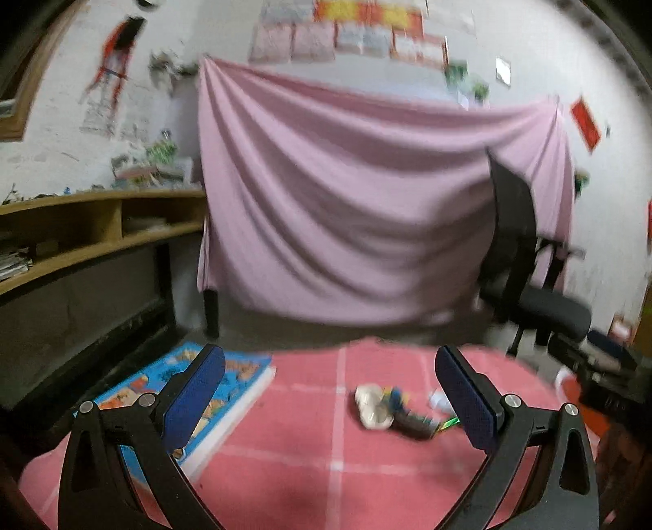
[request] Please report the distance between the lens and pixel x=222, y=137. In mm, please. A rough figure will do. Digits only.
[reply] 838
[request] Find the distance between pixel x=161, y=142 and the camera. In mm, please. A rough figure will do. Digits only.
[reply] 745
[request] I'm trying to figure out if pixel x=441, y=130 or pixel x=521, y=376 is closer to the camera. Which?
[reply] pixel x=521, y=376
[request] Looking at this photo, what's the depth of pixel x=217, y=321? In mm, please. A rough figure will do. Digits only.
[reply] 1132
